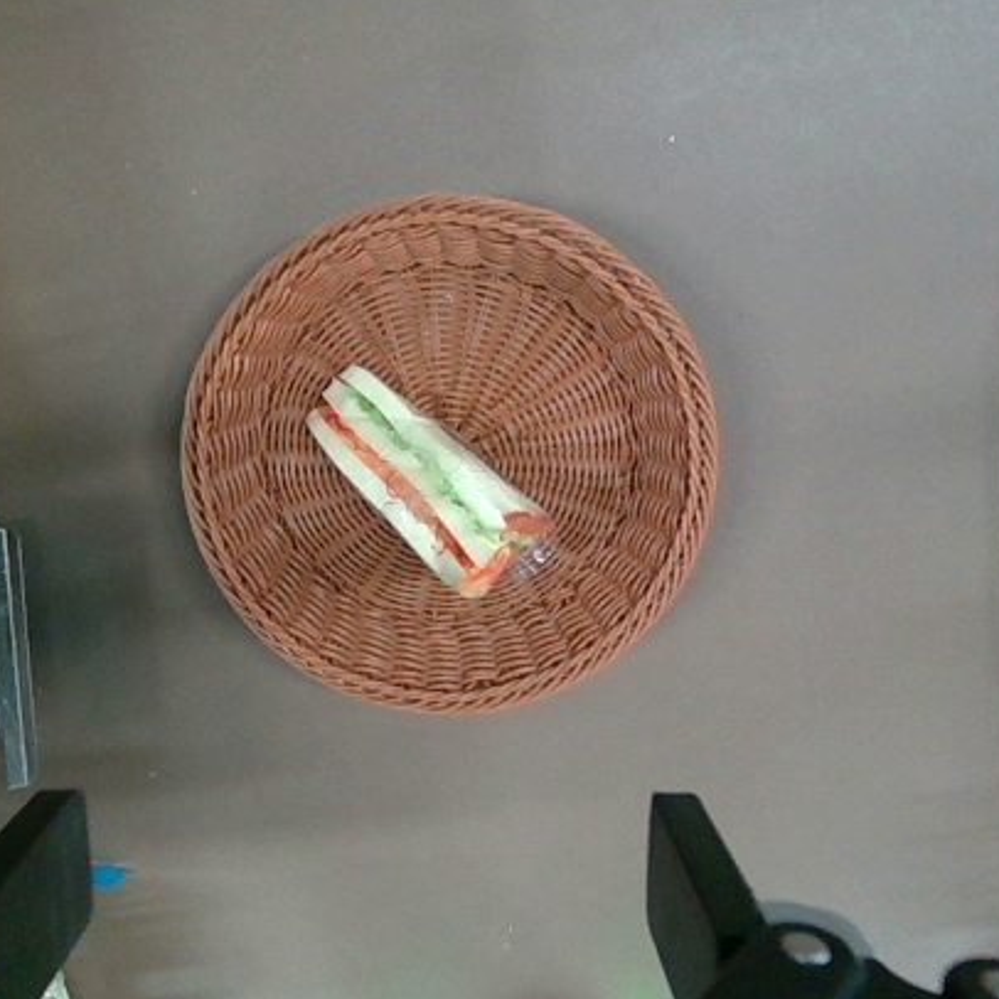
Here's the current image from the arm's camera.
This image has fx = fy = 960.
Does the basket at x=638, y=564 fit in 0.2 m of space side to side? no
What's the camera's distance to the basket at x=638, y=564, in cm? 55.3 cm
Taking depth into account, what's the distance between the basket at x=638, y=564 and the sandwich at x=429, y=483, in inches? 5.8 in
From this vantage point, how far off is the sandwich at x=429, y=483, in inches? 18.9 in
